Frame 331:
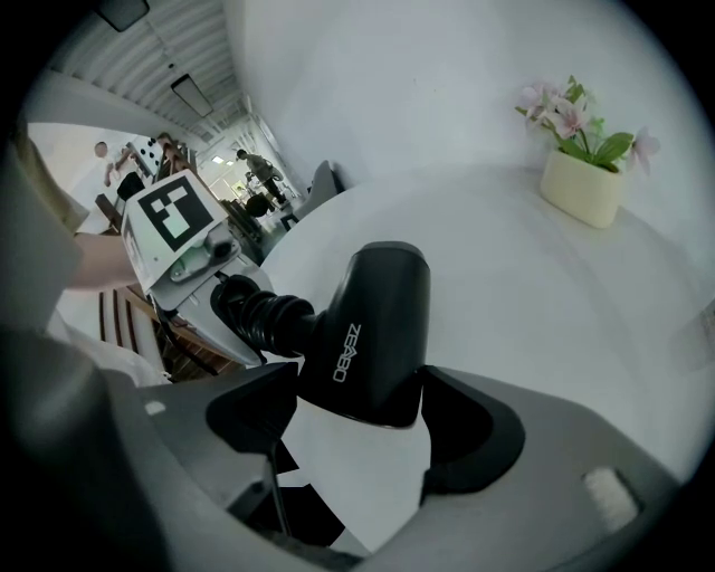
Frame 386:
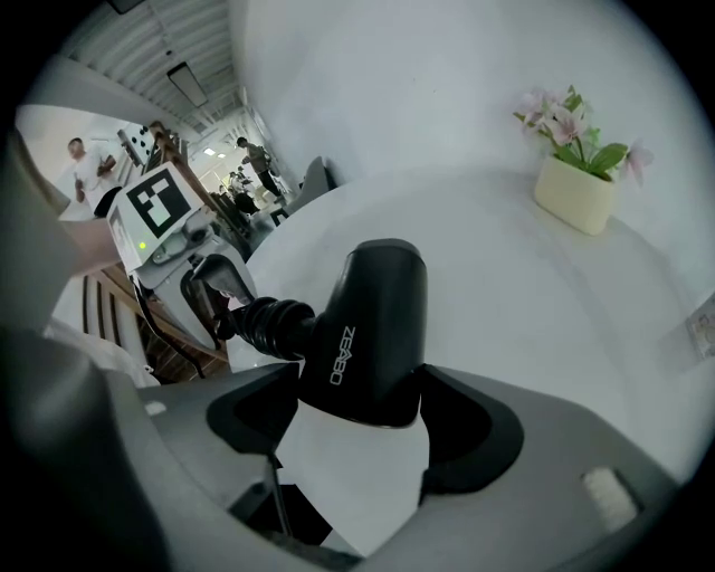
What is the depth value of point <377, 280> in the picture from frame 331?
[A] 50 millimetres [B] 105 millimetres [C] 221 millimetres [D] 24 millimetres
B
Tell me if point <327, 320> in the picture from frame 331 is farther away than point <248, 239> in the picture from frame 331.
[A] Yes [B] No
B
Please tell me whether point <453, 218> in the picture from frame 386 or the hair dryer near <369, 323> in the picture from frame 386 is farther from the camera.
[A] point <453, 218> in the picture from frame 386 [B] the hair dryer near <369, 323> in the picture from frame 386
A
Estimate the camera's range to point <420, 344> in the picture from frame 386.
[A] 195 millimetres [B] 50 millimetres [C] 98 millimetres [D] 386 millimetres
C
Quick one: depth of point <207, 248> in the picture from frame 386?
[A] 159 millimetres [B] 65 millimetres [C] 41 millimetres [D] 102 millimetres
A
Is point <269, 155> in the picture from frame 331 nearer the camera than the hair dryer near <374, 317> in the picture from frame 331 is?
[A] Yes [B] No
B
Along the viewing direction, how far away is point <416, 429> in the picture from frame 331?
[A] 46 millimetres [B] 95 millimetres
B
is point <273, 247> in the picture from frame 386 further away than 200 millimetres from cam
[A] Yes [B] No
A
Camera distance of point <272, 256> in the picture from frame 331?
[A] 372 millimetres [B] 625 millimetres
A
